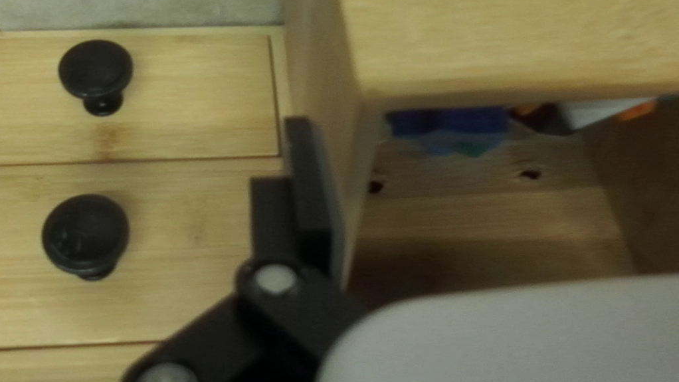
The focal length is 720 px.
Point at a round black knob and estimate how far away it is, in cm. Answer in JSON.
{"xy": [94, 69], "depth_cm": 30.0}
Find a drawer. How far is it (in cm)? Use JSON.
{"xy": [0, 116], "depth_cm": 31.3}
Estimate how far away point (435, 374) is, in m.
0.07
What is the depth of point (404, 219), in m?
0.34
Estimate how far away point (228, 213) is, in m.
0.29
